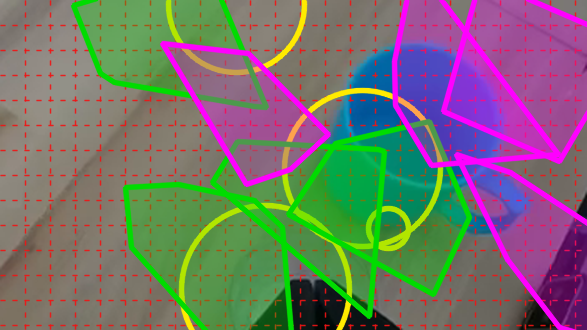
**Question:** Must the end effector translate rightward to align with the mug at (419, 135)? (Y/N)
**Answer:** Y.

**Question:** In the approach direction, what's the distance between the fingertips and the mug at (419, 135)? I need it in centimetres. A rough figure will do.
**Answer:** Approximately 26cm.

